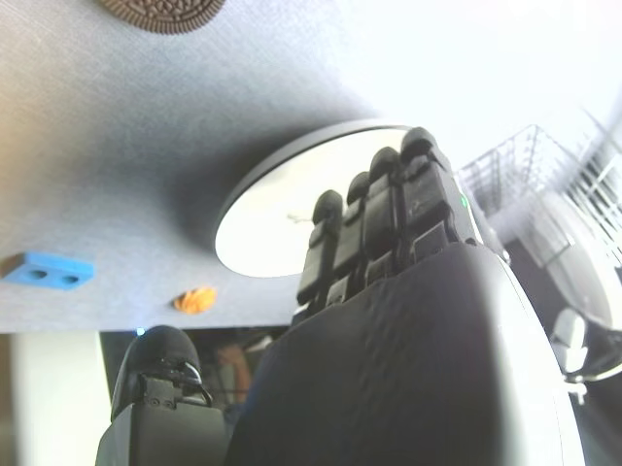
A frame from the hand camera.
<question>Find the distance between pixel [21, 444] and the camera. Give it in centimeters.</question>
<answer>40.2</answer>
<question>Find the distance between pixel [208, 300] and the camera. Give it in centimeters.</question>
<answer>34.3</answer>
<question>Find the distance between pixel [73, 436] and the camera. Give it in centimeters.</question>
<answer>43.4</answer>
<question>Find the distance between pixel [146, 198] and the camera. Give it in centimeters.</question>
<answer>19.2</answer>
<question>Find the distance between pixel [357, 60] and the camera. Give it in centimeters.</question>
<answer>17.2</answer>
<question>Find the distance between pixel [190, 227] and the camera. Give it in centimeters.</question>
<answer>23.5</answer>
